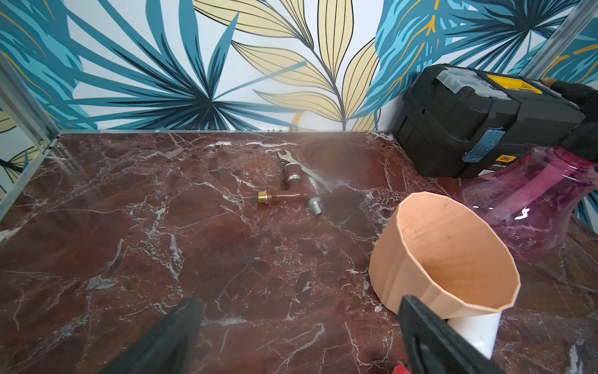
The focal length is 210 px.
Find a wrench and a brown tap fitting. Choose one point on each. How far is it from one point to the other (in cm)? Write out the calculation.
Wrench: pixel (314, 175), depth ≈ 44.0 cm
Brown tap fitting: pixel (297, 192), depth ≈ 38.2 cm
Gap across the image ≈ 4.7 cm
Depth gap = 44.0 − 38.2 = 5.8 cm
Straight-line distance = √(gap across the image² + depth gap²) = √(4.7² + 5.8²) = 7.5 cm
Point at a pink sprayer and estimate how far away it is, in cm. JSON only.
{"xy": [526, 198], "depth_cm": 32.8}
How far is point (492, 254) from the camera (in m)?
0.256
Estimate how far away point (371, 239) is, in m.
0.370
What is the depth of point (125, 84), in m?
0.401
